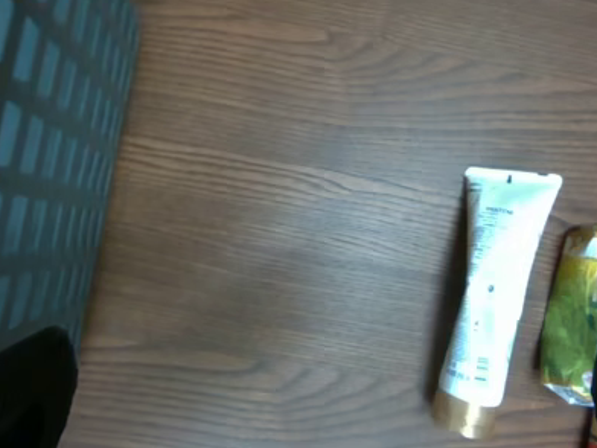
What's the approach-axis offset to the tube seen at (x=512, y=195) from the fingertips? About 28.2 cm.
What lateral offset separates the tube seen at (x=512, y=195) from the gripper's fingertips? Right: 15.0 cm.
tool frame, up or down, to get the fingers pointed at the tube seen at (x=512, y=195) Down.
